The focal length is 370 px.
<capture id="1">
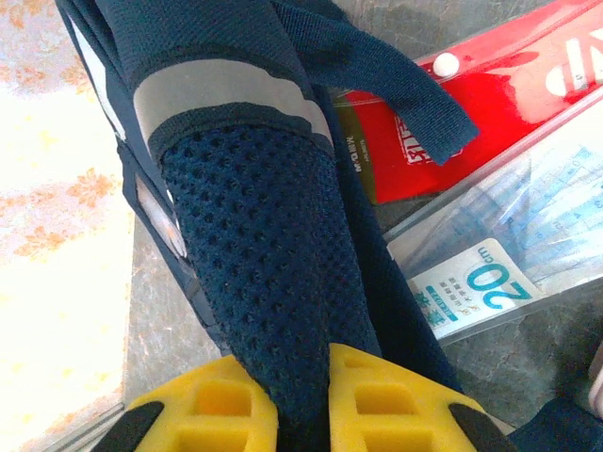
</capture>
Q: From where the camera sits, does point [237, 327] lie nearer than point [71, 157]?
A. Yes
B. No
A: A. Yes
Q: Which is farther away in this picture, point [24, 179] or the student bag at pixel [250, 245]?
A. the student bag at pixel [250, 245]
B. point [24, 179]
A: B. point [24, 179]
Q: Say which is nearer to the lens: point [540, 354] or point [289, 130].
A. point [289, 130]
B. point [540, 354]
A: A. point [289, 130]
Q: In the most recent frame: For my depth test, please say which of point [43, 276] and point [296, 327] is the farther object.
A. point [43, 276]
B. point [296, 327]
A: A. point [43, 276]
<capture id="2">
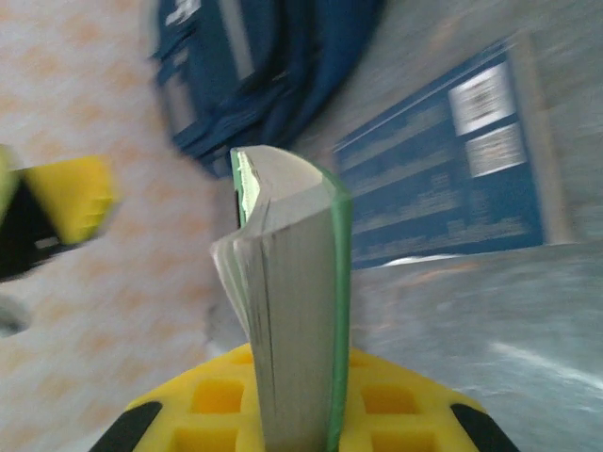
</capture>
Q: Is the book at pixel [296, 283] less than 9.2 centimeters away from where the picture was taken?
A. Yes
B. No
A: A. Yes
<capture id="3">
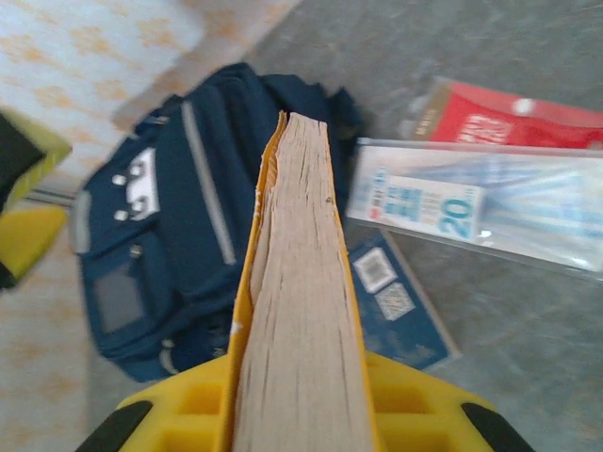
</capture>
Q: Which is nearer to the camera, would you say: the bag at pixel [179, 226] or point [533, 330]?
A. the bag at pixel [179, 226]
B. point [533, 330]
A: B. point [533, 330]
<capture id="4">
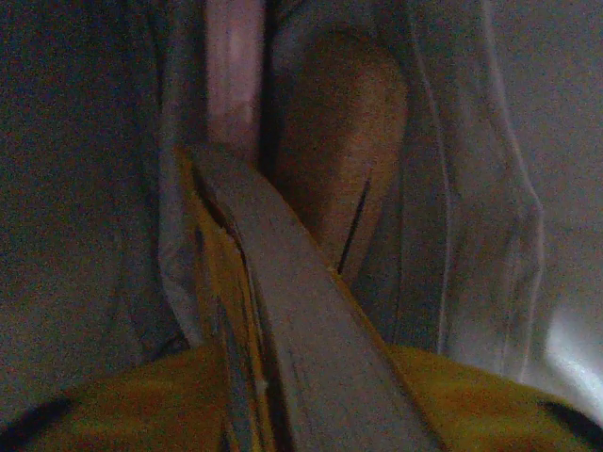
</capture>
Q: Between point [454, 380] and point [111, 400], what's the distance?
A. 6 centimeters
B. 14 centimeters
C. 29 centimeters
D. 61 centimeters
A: A. 6 centimeters
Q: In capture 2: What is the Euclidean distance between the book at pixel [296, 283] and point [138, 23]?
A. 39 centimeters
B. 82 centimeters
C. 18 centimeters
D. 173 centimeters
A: B. 82 centimeters
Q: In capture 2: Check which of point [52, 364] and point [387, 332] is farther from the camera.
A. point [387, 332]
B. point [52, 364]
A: B. point [52, 364]
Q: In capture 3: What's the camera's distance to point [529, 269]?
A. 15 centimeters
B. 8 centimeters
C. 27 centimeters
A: C. 27 centimeters
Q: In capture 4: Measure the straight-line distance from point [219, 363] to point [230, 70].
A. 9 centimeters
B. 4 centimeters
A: A. 9 centimeters
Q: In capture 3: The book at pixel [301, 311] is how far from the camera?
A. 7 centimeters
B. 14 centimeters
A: A. 7 centimeters
